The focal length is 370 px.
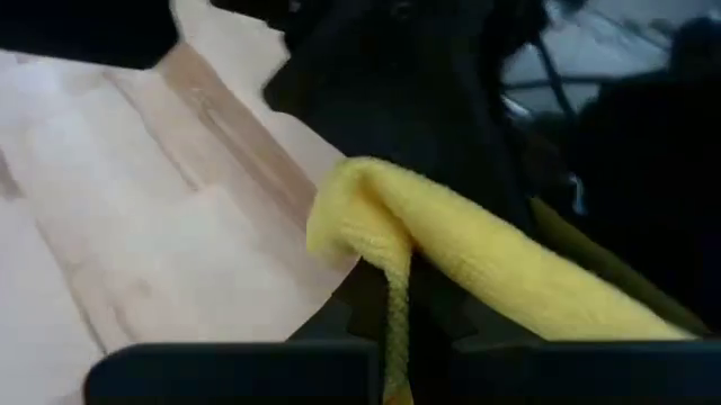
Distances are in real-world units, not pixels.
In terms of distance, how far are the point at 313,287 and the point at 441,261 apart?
0.124 m

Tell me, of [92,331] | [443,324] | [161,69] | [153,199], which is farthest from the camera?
[161,69]

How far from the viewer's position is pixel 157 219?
0.206 meters

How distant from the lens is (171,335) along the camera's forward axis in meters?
0.177

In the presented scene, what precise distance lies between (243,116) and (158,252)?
10.4cm

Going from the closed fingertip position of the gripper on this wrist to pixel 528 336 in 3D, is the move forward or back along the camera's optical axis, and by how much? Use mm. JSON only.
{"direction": "back", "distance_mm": 50}

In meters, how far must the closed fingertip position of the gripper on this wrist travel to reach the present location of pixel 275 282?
0.102

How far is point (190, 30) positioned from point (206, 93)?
71 mm

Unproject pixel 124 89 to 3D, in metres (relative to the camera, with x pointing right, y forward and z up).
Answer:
(-0.162, 0.251, 0.079)

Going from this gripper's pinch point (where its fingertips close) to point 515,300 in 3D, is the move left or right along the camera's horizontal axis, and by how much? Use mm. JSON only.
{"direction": "right", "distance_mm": 18}

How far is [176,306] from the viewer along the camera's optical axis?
184mm

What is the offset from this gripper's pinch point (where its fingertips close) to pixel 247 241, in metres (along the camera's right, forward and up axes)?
(-0.072, 0.094, -0.003)

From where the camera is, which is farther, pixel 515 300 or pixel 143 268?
pixel 143 268

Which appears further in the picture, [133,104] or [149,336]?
[133,104]

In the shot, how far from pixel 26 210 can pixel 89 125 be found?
0.064 m

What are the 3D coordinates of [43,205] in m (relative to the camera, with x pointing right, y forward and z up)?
(-0.178, 0.205, -0.001)

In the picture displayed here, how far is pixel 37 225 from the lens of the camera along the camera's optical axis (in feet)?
0.651

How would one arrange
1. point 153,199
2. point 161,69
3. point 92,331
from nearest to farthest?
point 92,331 < point 153,199 < point 161,69

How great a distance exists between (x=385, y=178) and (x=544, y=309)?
4.2cm

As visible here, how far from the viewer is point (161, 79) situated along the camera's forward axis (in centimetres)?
25.9

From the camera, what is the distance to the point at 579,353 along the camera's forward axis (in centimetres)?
3.4

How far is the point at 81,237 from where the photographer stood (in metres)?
0.197

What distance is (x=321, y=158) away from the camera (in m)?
0.234

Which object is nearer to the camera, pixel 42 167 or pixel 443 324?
pixel 443 324

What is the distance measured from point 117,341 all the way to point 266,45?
22.3cm

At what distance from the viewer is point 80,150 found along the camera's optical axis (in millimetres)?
224

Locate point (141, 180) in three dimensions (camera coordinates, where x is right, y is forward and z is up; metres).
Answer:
(-0.129, 0.217, 0.014)
